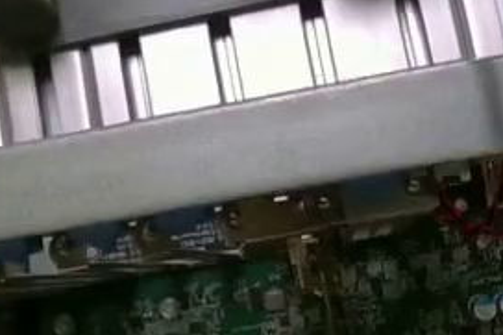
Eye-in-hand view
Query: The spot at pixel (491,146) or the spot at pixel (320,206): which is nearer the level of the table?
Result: the spot at pixel (320,206)
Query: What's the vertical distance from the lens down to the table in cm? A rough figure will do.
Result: approximately 29 centimeters
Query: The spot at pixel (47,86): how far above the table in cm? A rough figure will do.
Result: approximately 0 centimeters
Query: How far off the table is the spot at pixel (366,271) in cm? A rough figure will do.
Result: approximately 2 centimeters
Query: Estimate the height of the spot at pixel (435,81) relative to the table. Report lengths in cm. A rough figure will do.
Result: approximately 17 centimeters
